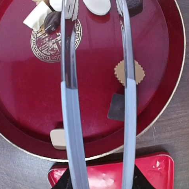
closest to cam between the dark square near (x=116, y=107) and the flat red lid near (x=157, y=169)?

The dark square, it seems.

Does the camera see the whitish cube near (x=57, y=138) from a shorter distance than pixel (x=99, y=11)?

No.

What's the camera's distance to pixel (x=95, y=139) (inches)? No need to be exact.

About 6 inches from the camera.

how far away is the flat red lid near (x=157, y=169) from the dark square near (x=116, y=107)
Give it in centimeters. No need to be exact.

That's roughly 12 centimeters.

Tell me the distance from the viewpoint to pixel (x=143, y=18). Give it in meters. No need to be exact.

Pixel (x=143, y=18) sits about 0.14 meters away.

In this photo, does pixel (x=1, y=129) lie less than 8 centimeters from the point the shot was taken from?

No.

